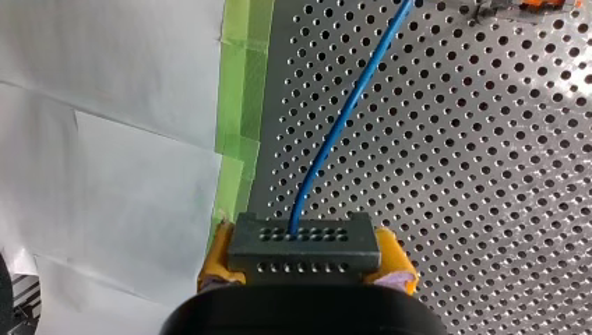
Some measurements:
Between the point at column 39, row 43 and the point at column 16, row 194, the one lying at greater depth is the point at column 16, row 194.
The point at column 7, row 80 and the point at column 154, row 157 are 21.2 centimetres apart.
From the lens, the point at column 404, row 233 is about 45.8 centimetres away.
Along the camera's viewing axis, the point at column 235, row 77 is 44.2 centimetres out.
